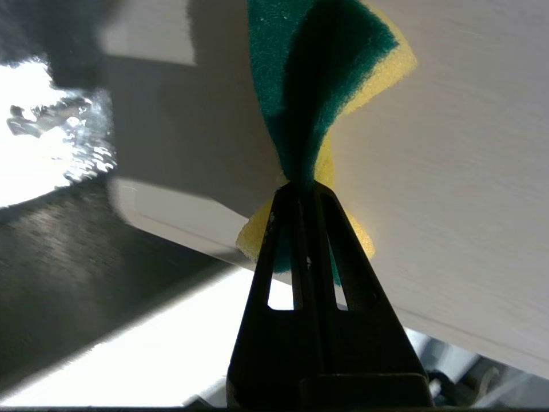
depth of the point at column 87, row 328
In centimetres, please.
About 24.3 cm.
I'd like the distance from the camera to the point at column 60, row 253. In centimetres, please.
About 30.9 cm.
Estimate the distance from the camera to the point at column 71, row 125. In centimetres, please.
About 37.3 cm.
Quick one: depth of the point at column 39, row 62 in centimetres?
About 34.6 cm.
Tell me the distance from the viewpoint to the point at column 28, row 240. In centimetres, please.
About 32.7 cm.
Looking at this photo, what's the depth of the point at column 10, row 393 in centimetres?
About 20.9 cm.
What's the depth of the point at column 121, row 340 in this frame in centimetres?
About 23.8 cm.
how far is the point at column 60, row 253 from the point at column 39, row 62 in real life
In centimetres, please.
About 18.3 cm.
